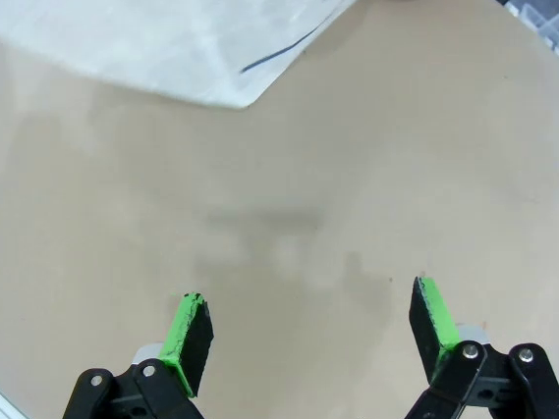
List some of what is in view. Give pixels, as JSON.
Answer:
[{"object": "bag", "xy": [183, 27]}]

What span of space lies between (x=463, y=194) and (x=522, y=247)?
0.083 meters

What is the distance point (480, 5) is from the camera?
0.329m

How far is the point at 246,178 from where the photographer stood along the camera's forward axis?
0.296 m

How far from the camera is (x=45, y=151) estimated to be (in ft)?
0.983

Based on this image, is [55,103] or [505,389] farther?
[55,103]

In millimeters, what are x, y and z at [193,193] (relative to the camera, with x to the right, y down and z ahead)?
(-72, -13, 293)

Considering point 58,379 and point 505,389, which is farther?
point 58,379

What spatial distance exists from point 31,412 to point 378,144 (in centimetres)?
42.3

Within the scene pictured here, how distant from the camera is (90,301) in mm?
276

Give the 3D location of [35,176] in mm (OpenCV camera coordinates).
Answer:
(-239, -34, 295)

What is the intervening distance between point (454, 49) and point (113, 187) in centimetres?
36.3

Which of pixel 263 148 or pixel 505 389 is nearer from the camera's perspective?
pixel 505 389

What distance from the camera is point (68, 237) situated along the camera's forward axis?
28.5cm

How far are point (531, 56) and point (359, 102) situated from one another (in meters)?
0.242

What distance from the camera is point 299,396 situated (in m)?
0.264

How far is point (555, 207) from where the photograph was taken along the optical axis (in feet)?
0.966

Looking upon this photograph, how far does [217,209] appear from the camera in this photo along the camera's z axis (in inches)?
11.47
